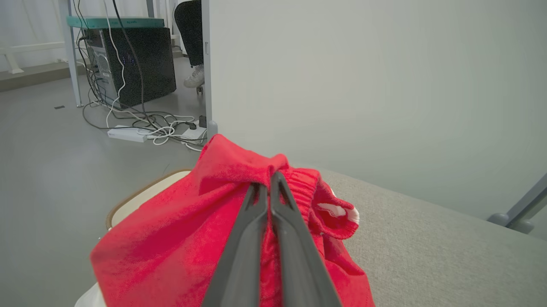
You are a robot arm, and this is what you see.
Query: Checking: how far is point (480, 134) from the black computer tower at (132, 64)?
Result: 158.9cm
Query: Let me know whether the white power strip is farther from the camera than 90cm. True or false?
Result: true
